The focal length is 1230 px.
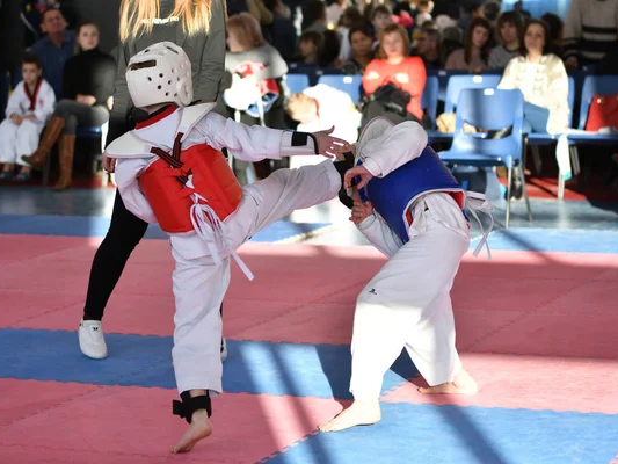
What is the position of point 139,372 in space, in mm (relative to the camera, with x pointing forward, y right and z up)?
(5663, -777, -647)

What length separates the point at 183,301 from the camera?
461 centimetres

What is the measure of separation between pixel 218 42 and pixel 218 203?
1.33 metres

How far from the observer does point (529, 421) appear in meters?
4.78

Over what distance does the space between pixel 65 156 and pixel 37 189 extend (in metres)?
0.46

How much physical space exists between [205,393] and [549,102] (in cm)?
799

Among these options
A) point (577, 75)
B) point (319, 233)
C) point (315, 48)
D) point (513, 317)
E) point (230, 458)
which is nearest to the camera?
point (230, 458)

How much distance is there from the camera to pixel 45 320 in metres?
6.83

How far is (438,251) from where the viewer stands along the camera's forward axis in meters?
4.77

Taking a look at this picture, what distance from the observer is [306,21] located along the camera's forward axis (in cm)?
1734

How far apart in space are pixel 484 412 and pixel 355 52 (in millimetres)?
9487

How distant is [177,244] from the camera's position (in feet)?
15.2

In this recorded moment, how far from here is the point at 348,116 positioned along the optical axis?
38.4ft

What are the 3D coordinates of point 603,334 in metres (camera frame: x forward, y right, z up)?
(6.30, 1.51, -0.53)

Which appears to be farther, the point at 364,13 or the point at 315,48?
the point at 364,13

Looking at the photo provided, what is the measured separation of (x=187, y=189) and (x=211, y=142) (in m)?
0.21

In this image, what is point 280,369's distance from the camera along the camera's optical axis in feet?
18.7

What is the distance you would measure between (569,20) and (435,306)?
8.96m

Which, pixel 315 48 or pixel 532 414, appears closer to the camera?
pixel 532 414

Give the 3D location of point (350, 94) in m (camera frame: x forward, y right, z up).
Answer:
(12.69, 0.43, 1.42)

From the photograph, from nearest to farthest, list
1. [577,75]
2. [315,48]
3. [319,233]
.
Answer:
1. [319,233]
2. [577,75]
3. [315,48]

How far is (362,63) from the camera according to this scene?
13.7 meters
